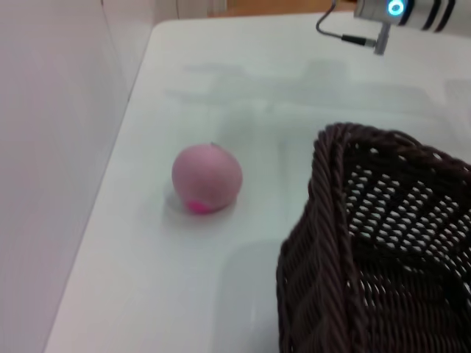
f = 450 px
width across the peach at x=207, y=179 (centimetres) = 7.4
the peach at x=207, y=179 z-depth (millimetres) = 457
